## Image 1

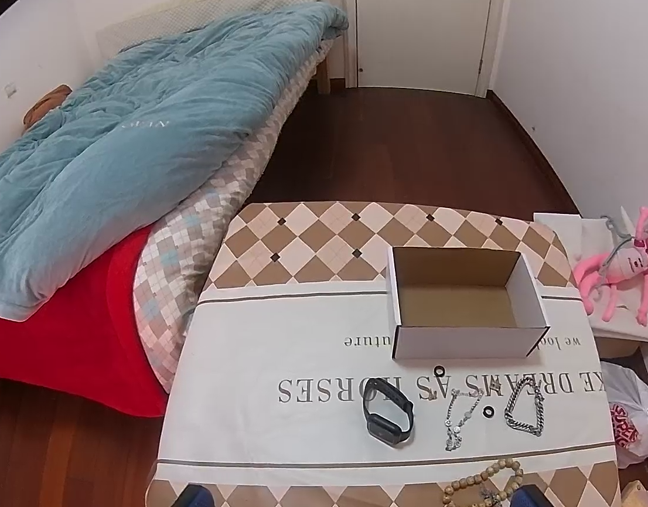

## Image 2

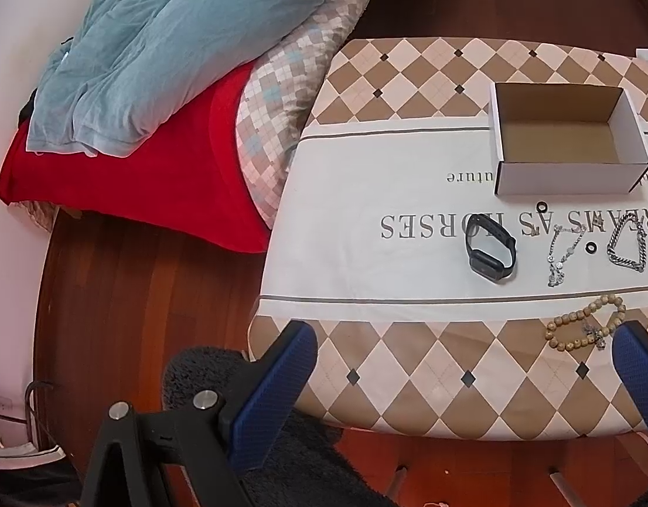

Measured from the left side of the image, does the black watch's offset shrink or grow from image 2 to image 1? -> shrink
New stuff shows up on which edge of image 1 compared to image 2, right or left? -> right
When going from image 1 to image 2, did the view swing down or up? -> down
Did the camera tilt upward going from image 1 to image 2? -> no
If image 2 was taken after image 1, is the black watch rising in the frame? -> yes
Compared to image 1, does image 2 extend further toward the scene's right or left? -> left
